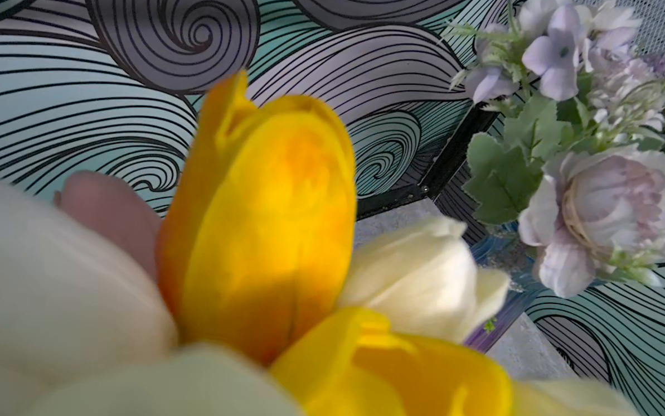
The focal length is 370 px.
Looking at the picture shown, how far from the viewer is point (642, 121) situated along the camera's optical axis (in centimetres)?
24.6

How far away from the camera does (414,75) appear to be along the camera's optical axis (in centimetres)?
47.3

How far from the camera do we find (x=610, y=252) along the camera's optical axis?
17.5cm

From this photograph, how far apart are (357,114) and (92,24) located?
282 mm

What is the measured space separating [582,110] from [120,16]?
0.30 m

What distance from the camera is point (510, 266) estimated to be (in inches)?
8.22

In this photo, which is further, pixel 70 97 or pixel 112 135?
pixel 112 135

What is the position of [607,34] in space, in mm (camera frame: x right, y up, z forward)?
(154, 89, 238)

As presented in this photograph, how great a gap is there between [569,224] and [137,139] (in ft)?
1.03

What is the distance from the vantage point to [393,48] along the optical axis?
424 millimetres

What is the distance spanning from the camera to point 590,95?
0.817ft

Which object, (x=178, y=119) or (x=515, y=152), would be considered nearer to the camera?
(x=515, y=152)

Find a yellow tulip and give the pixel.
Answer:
(263, 219)

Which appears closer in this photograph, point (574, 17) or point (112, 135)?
point (574, 17)

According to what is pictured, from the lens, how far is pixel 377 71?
0.43 m

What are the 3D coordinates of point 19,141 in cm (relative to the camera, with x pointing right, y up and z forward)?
(-22.5, 4.4, 26.1)

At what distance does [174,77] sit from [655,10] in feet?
1.42

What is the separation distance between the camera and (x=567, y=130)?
0.784ft
